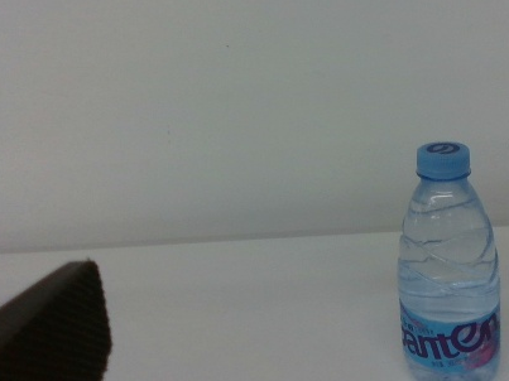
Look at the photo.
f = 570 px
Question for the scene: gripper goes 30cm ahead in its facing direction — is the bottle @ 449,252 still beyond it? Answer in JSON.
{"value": false}
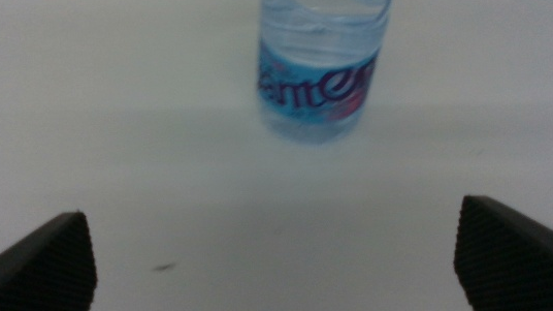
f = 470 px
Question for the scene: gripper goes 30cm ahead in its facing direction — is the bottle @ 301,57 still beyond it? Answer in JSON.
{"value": false}
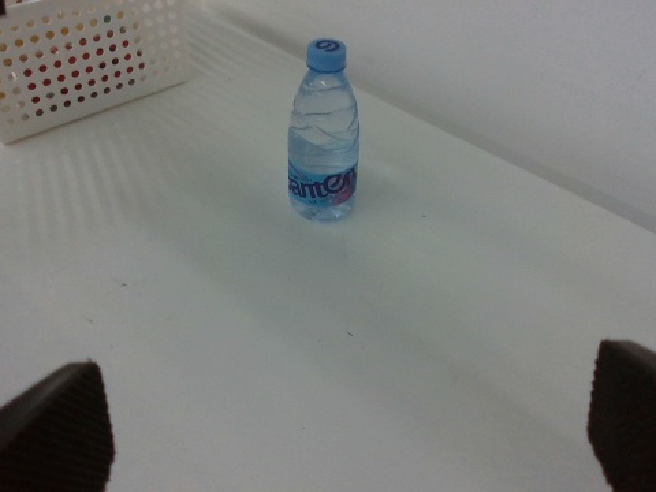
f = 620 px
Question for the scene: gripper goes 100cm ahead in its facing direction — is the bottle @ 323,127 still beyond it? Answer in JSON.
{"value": false}
